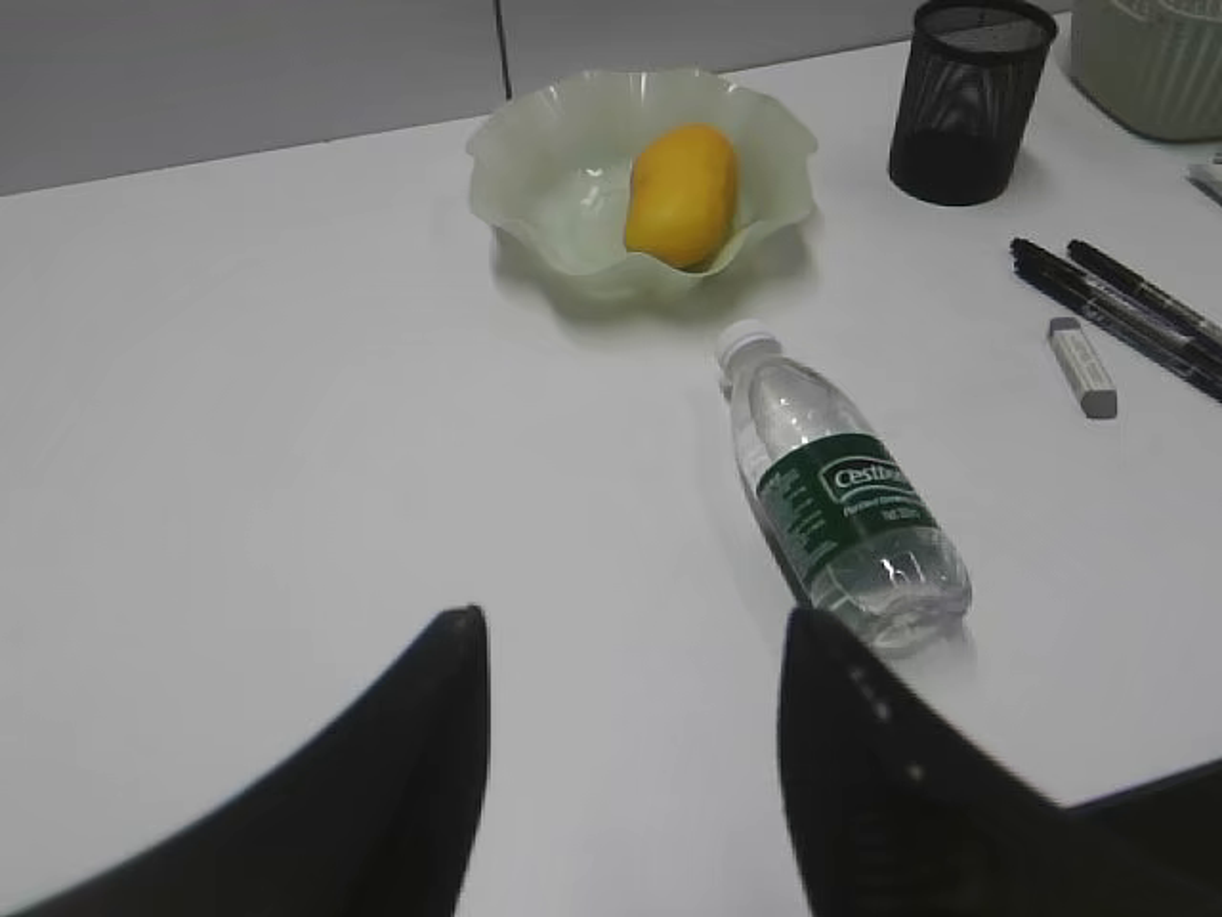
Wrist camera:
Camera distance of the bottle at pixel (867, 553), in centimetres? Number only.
35.9
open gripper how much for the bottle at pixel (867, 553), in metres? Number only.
0.058
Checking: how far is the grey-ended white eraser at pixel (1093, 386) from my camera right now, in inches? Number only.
18.3
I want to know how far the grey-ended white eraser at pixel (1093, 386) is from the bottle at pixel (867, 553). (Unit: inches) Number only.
7.4
